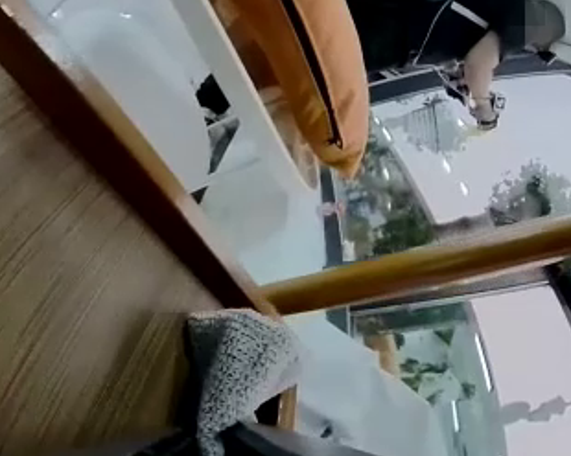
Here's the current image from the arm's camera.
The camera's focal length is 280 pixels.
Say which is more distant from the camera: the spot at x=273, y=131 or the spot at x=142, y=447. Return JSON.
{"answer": "spot at x=273, y=131"}
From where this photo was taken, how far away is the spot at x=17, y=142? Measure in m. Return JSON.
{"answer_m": 0.054}
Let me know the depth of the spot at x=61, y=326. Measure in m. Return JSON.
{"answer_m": 0.054}
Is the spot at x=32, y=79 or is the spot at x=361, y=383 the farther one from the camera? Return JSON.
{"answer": "spot at x=361, y=383"}
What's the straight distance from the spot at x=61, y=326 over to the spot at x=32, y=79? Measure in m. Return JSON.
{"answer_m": 0.072}
